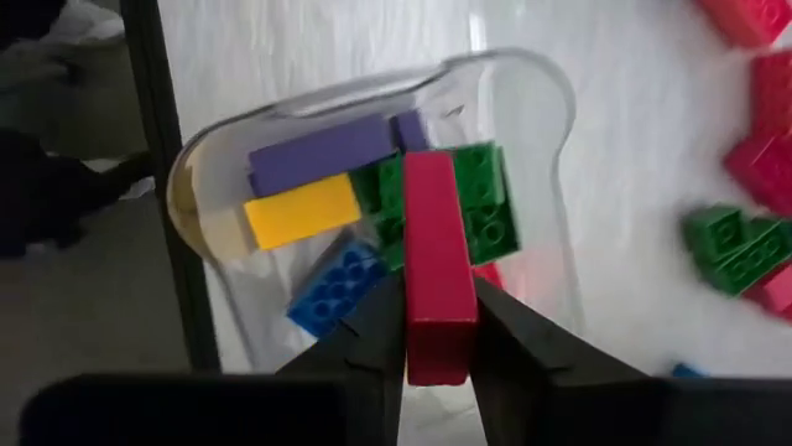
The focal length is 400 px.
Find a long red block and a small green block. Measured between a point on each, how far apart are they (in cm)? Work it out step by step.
Long red block: pixel (438, 274), depth ~ 8.9 cm
Small green block: pixel (477, 159), depth ~ 21.1 cm
Offset in the image plane ~ 5.6 cm
Depth offset = 21.1 - 8.9 = 12.2 cm
Distance = sqrt(offset in the image plane**2 + depth offset**2) = sqrt(5.6**2 + 12.2**2) = 13.4 cm
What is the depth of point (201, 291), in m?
0.265
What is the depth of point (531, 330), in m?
0.071
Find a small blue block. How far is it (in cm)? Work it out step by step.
Location: (350, 273)
Opposite edges: (300, 324), (372, 251)
Apparent span = sqrt((372 - 300)**2 + (324 - 251)**2) = 103 px
Real span ~ 6.7 cm
Distance from the camera = focal length * real span / apparent span = 400 * 6.7 / 103 = 26.0 cm
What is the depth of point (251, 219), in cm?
22.8
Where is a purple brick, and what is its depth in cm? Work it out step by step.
Location: (337, 149)
Opposite edges: (254, 175), (389, 133)
Apparent span = sqrt((389 - 254)**2 + (175 - 133)**2) = 141 px
Real span ~ 7.8 cm
Distance from the camera = focal length * real span / apparent span = 400 * 7.8 / 141 = 22.1 cm
